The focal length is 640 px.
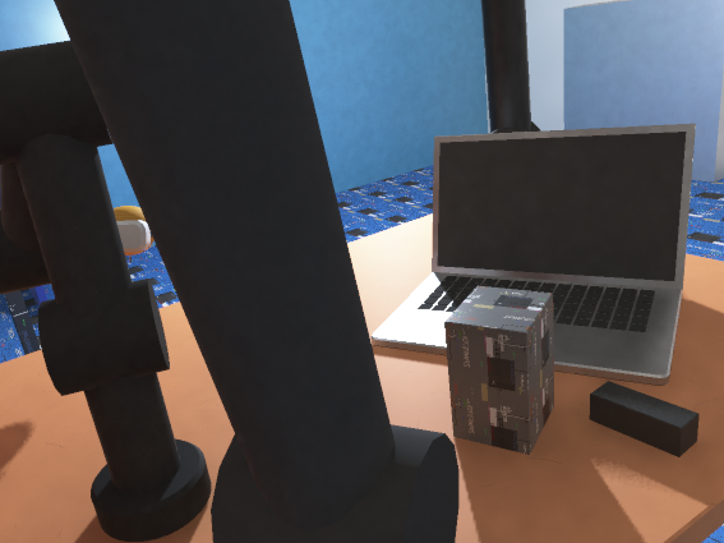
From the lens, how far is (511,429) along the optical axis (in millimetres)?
562

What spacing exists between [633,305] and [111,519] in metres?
0.61

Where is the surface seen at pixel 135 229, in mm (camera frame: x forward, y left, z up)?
(707, 259, 48)

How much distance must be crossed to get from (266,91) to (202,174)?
0.120 feet

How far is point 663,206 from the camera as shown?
80.0 cm

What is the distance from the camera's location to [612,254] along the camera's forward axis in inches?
32.78

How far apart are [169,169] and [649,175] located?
71.8cm

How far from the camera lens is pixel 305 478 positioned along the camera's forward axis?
1.002ft

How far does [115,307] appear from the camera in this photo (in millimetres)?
463

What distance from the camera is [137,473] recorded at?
0.50 meters

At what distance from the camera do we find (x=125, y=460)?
1.637ft

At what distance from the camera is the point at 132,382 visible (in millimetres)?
481

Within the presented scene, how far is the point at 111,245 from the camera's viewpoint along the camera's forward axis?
461mm

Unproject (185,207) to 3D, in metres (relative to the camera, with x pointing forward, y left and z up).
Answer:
(0.229, 0.065, 0.023)

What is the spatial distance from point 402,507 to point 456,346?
256 mm

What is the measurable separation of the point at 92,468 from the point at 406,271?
547mm

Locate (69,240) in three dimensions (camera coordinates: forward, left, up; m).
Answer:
(0.441, 0.211, 0.022)

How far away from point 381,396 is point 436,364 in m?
0.41
